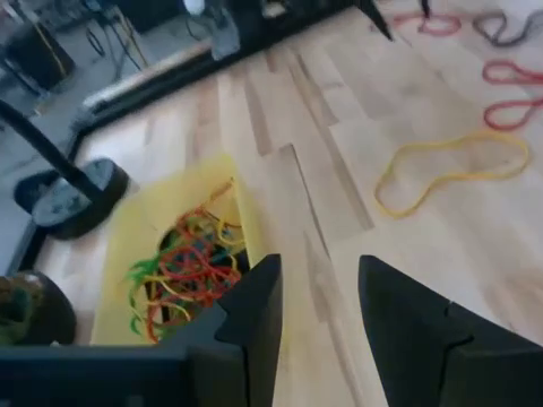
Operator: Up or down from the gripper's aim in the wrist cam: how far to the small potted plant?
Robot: 120 mm down
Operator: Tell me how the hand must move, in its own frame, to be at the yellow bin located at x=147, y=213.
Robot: 152 mm to the left, 75 mm down, 245 mm forward
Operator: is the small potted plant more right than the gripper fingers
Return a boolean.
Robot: false
